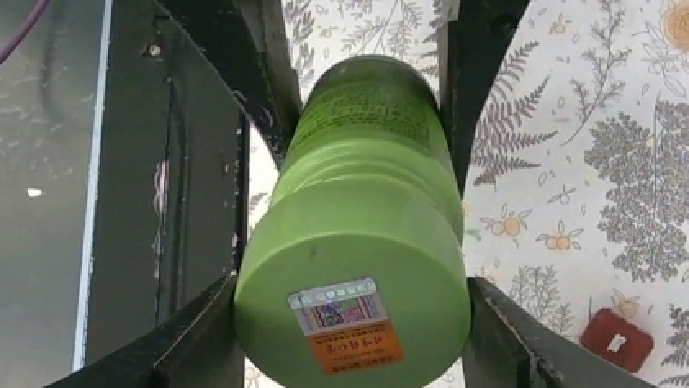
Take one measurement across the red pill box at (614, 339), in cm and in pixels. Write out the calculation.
Physical size ≈ 4.0 cm
Edges: (589, 323), (645, 359)
Size in the image = √((645 − 589)² + (359 − 323)²) = 67 px
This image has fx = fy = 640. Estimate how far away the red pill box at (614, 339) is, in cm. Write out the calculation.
Depth = focal length × physical size ÷ size in the image = 640 × 4.0 ÷ 67 = 38.2 cm
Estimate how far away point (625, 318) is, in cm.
43.0
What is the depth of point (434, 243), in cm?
12.6
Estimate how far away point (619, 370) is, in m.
0.090
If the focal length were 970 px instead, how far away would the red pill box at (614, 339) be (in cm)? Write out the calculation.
Depth = focal length × physical size ÷ size in the image = 970 × 4.0 ÷ 67 = 57.9 cm
